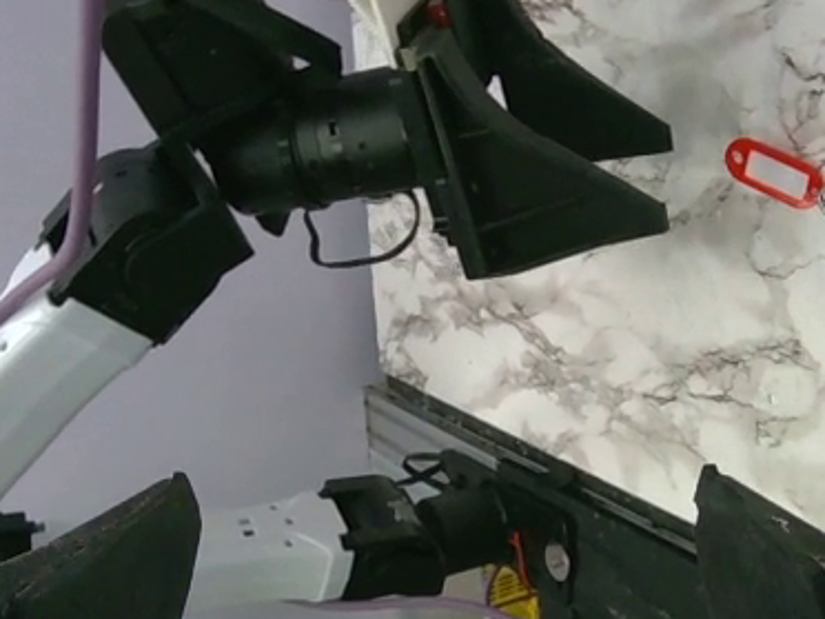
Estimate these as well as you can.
<question>In a straight line, how far is the red tag seen at <764, 167> from the fingertips in centimetres?</question>
<answer>30.4 cm</answer>
